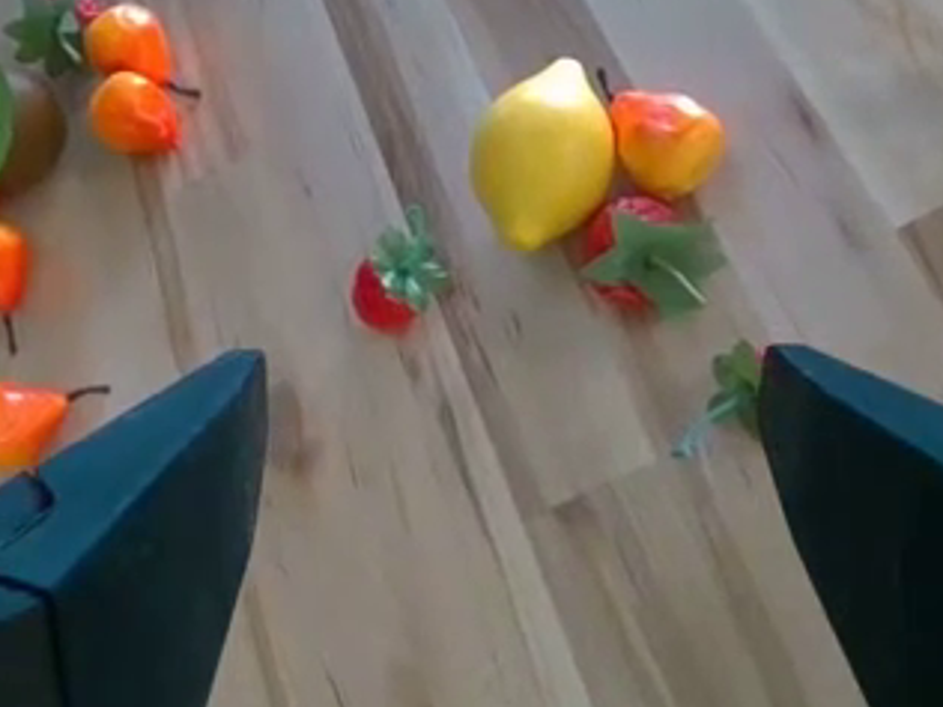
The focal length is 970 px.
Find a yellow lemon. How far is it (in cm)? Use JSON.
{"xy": [544, 138], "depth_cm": 28.3}
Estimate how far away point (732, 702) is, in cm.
24.5
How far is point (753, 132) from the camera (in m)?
0.30
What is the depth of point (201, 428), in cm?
8.1
